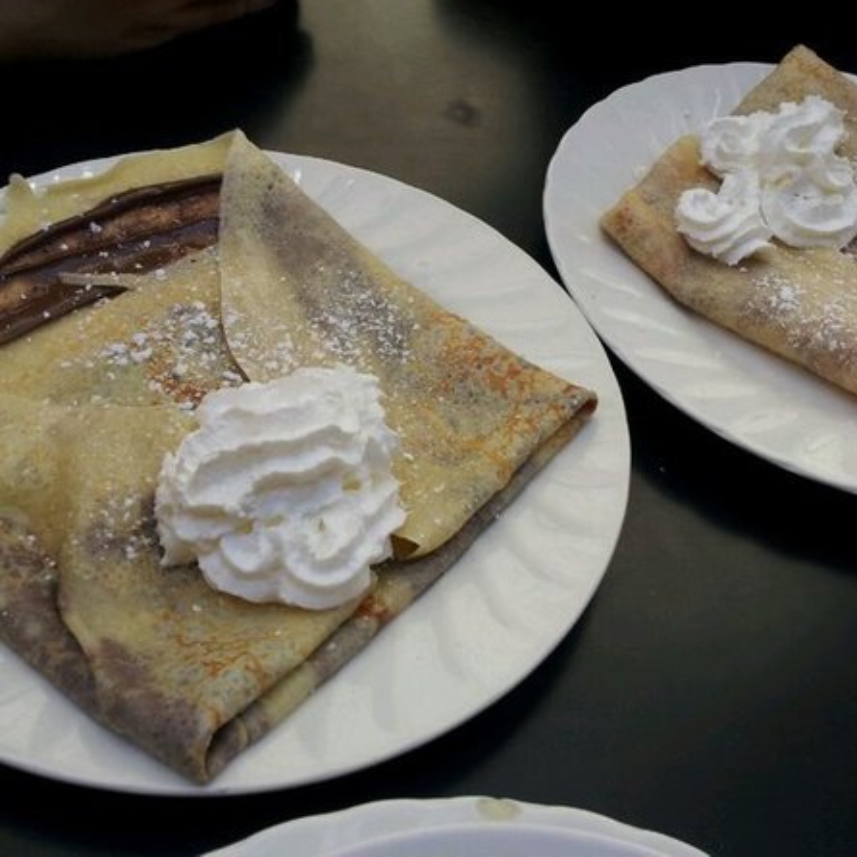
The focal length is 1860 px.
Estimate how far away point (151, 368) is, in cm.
62.1
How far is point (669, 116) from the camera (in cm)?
77.8
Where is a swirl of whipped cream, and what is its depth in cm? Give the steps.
Location: (284, 490)
Endpoints: (166, 565), (382, 411)
Size in pixels = √((382 - 166)² + (565 - 411)²) = 265 px
Actual size ≈ 8.0 cm
Depth = focal length × actual size / size in pixels = 1860 × 8.0 / 265 = 56.2 cm
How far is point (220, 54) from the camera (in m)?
0.792
